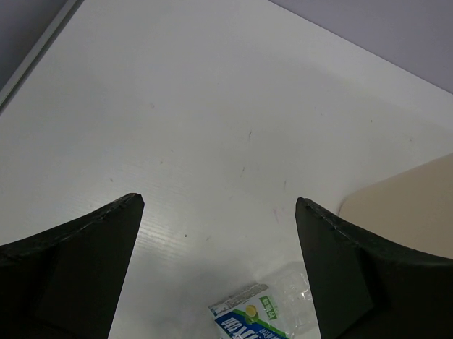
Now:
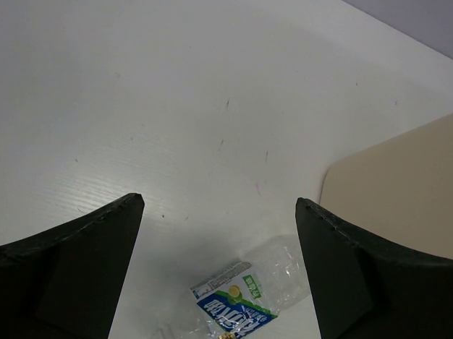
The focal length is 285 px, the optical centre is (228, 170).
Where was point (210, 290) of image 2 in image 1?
[228, 308]
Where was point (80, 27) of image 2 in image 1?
[123, 65]
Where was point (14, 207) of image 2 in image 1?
[54, 219]
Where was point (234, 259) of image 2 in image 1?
[251, 282]
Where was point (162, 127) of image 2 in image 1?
[189, 154]
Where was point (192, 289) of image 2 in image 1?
[210, 307]
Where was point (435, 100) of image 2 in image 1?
[451, 137]
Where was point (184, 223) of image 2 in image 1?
[205, 244]
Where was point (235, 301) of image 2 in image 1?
[252, 321]
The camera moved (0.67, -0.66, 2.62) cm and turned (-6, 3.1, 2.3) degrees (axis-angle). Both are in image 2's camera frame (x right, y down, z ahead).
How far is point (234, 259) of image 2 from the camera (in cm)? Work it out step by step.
Match in image 1: (251, 282)
Lens distortion: small
With the camera's turn undone = (251, 282) rotated by (6, -3.1, -2.3) degrees = (239, 248)
Disparity in y = 248 - 259 = -11 px
Pixels from centre = 248 - 170 = 78 px
Depth = (focal length * move down - pixels from centre * move ahead) / disparity = (285 * (-0.66) - 78 * 2.62) / (-11) = (-188.1 - 204.36) / (-11) = -392.46 / (-11) = 35.7 cm
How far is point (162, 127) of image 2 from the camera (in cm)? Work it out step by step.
Match in image 1: (189, 154)
Lens distortion: small
With the camera's turn undone = (189, 154) rotated by (6, -3.1, -2.3) degrees = (171, 125)
Disparity in x = 171 - 162 = 9 px, too small to triangulate
Depth: about 35.1 cm
